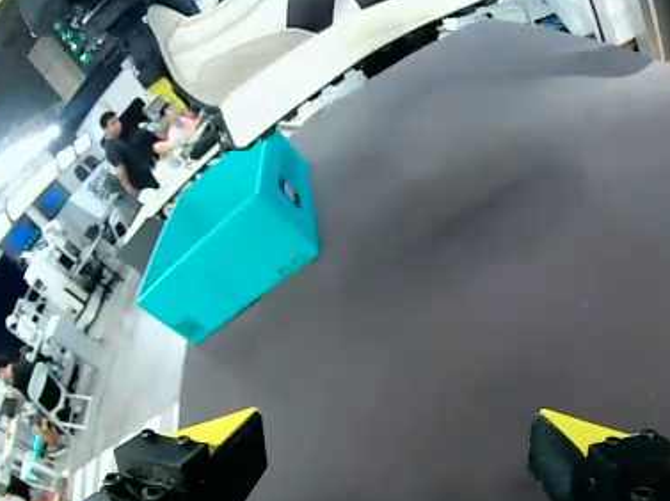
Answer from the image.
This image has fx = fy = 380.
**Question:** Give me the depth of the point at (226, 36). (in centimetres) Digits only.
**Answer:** 18.6

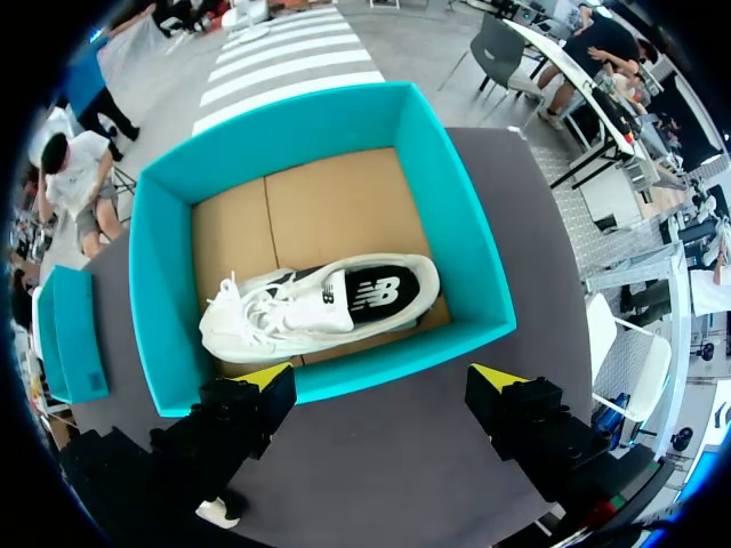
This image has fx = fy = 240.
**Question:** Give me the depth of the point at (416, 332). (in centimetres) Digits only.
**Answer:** 31.3

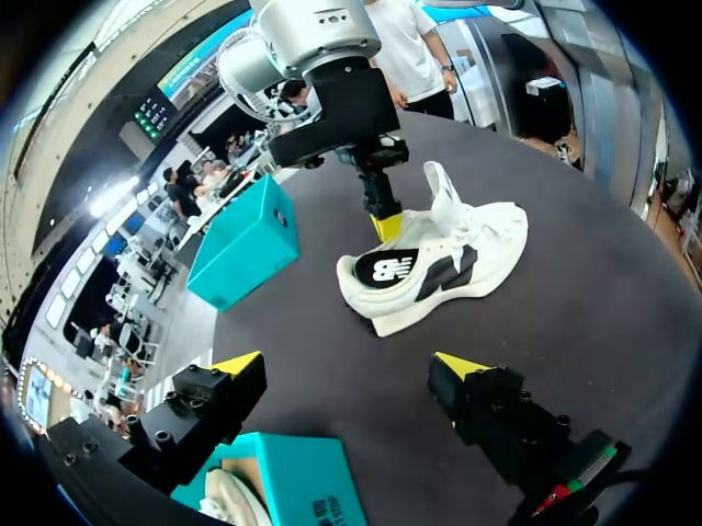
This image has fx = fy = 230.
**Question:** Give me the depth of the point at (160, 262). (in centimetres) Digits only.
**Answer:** 430.7

